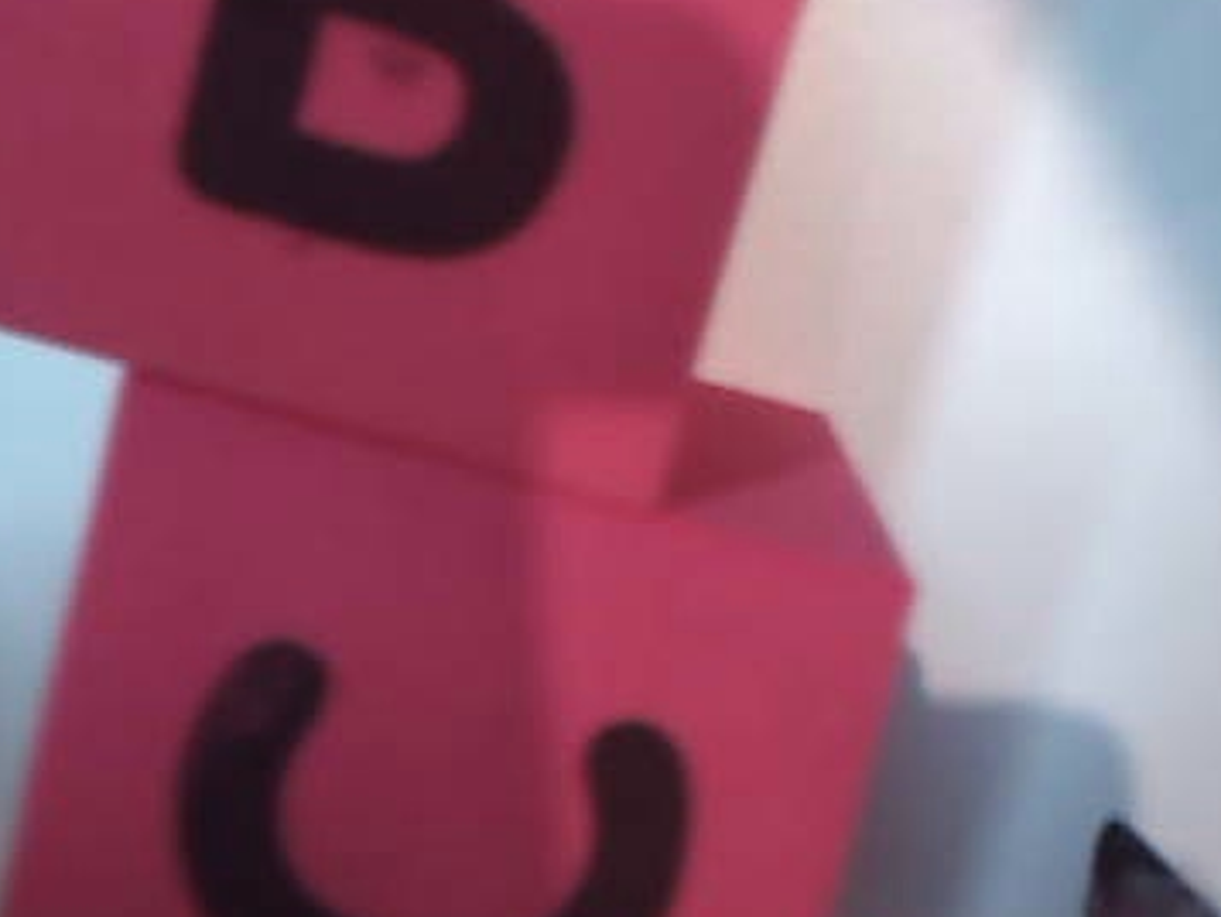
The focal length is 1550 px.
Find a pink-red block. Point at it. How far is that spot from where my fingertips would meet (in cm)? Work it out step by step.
Where the fingertips would meet: at (492, 876), depth ≈ 9.5 cm
Pink-red block: at (436, 764), depth ≈ 9.7 cm
Forward = object depth - fingertip depth = 9.7 - 9.5 = 0.2 cm
Right of the fingertips ≈ -0.4 cm
Down from the fingertips ≈ -0.6 cm
Distance = √(forward² + right² + down²) = √(0.2² + (-0.4)² + (-0.6)²) = 0.7 cm
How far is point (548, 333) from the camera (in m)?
0.093
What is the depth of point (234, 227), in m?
0.093
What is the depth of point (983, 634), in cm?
14.8
